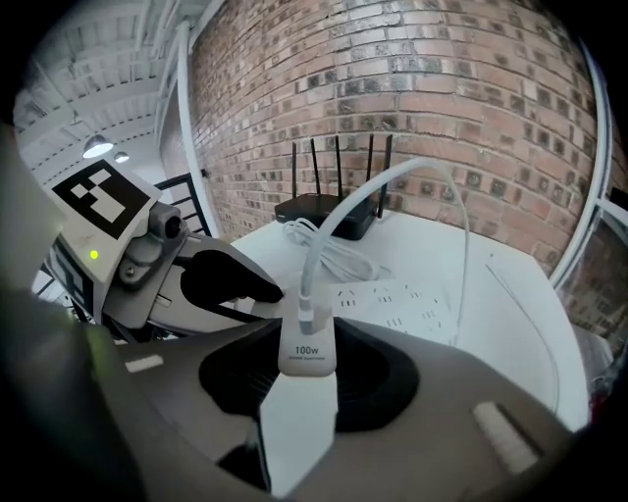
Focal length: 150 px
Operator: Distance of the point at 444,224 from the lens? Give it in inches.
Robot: 13.9 inches
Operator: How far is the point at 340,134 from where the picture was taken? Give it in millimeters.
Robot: 414 millimeters
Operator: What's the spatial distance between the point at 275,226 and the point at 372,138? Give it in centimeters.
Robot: 35.3 centimeters
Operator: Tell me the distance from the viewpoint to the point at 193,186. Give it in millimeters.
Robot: 1110 millimeters
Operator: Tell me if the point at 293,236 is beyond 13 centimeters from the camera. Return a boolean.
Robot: true
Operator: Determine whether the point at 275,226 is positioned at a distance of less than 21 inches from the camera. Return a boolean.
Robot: true
